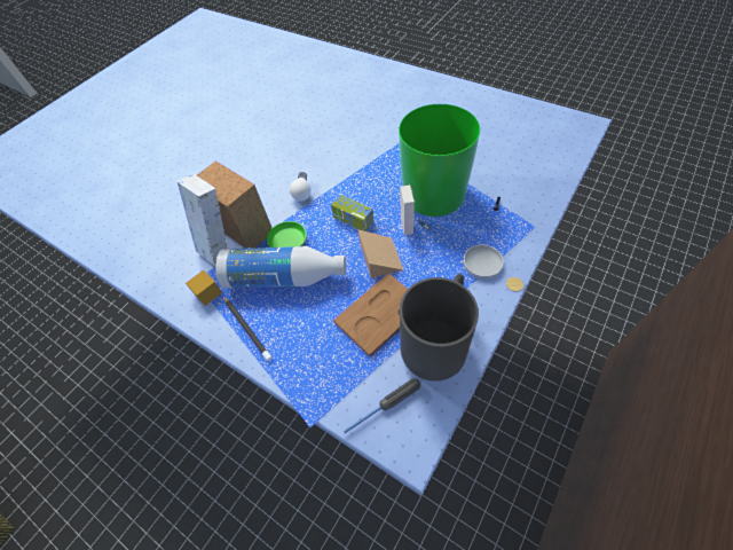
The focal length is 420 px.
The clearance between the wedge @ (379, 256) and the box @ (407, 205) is 0.021 metres.
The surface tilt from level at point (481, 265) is 0°.
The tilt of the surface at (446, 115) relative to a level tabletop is 89°.
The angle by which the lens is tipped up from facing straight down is 34°.
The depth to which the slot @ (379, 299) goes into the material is 0.004 metres.
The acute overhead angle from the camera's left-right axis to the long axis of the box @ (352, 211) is 34°.
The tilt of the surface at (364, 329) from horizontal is 0°.
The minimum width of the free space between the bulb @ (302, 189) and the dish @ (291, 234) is 0.049 metres.
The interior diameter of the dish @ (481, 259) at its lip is 0.056 metres.
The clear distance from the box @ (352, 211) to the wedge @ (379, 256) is 0.024 metres.
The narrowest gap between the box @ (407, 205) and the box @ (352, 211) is 0.045 metres.
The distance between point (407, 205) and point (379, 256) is 0.086 metres.
